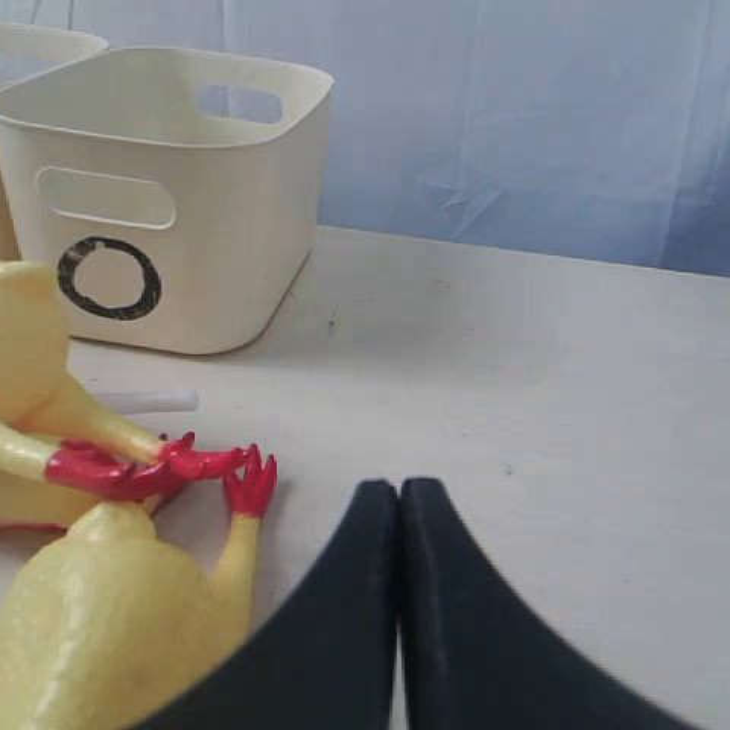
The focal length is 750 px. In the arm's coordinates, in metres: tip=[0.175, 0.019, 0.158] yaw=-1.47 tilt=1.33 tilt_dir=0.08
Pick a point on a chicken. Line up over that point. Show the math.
Chicken: at (113, 622)
Where the gripper would land: below the picture
Offset right in the picture: about -0.074 m
Offset up in the picture: about 0.060 m
Picture right, in the arm's axes = (cos(yaw), sin(yaw)) = (cos(-1.47), sin(-1.47)) = (0.101, -0.995)
Picture up, in the arm's axes = (-sin(yaw), cos(yaw)) = (0.995, 0.101)
Move = offset right * picture right + offset up * picture up = -0.074 * (0.101, -0.995) + 0.060 * (0.995, 0.101) = (0.052, 0.080) m
Goal = tip + move = (0.175, 0.019) + (0.052, 0.080) = (0.227, 0.099) m
Distance to move = sqrt(0.052^2 + 0.080^2) = 0.095 m
Lined up before moving (within 0.02 m)? 0.095 >= 0.02, so no
